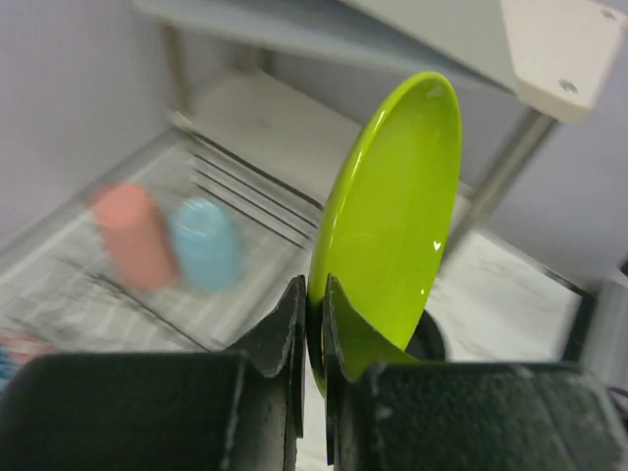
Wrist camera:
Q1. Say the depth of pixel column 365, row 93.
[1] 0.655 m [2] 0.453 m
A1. 1

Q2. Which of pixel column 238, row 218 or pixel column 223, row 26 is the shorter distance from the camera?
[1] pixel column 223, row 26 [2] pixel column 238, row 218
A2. 1

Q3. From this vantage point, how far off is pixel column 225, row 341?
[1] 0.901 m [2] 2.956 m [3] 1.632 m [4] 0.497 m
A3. 4

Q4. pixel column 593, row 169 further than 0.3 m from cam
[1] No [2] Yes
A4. 2

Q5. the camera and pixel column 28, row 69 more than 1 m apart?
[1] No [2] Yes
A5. 1

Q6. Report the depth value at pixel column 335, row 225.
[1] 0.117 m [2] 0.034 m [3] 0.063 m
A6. 1

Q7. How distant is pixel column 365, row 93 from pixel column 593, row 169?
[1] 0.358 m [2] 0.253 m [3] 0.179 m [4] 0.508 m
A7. 1

